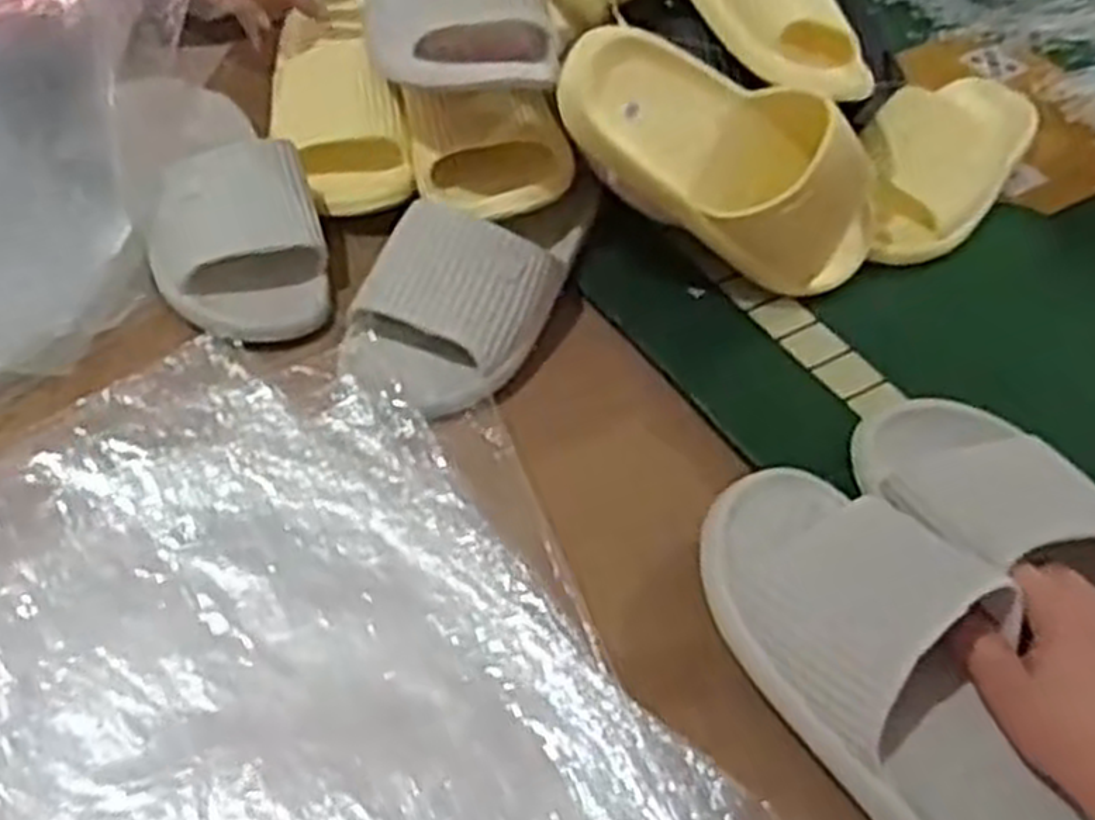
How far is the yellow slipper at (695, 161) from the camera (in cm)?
70.0
